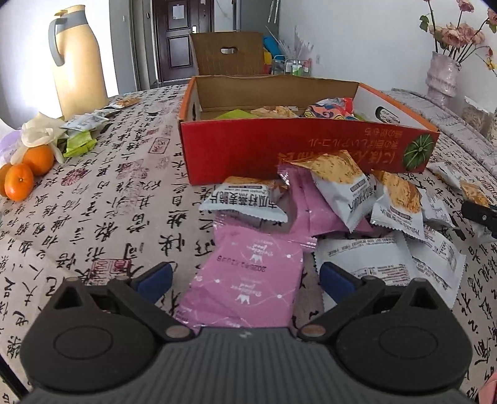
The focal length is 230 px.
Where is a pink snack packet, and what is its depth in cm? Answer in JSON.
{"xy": [247, 284], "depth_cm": 12.9}
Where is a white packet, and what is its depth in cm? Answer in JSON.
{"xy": [397, 205], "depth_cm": 17.2}
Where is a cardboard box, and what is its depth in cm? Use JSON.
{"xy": [221, 149], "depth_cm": 20.6}
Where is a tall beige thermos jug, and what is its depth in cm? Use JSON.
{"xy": [78, 75], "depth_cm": 37.9}
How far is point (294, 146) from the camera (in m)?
0.21
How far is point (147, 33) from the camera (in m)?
2.96
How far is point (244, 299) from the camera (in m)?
0.12
